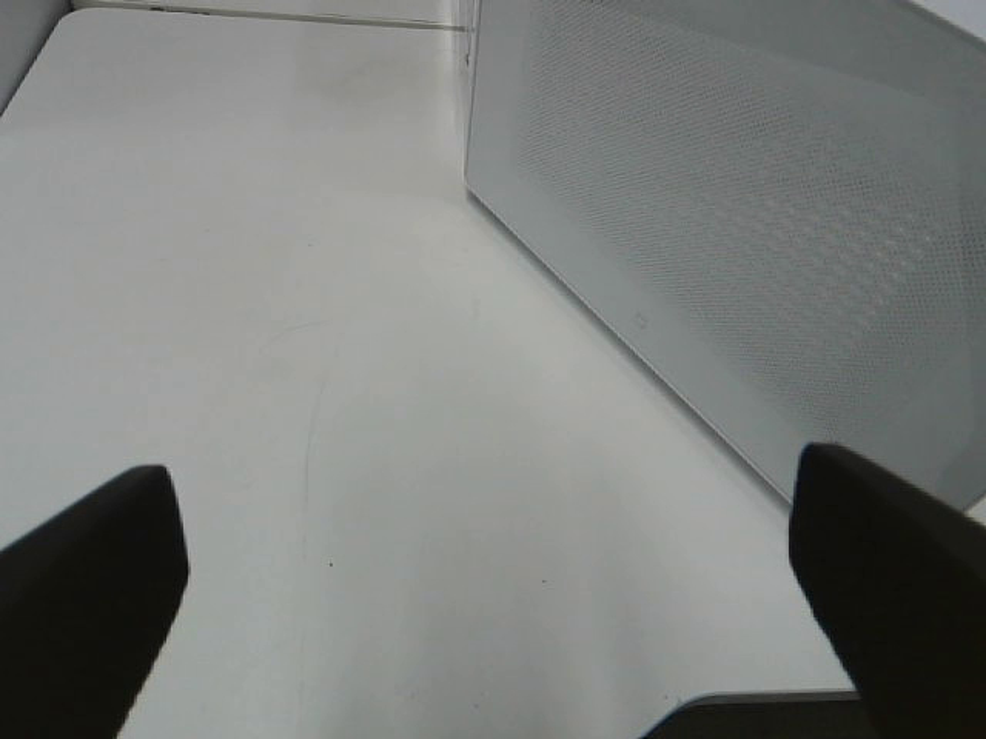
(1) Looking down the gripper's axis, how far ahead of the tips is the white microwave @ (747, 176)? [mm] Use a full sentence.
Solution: Depth-wise, along the approach, the white microwave @ (747, 176) lies in front of the fingers by 232 millimeters.
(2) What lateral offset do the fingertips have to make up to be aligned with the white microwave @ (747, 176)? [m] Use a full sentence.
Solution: Laterally, the white microwave @ (747, 176) lies away from the gripper tips by 0.115 meters to the right.
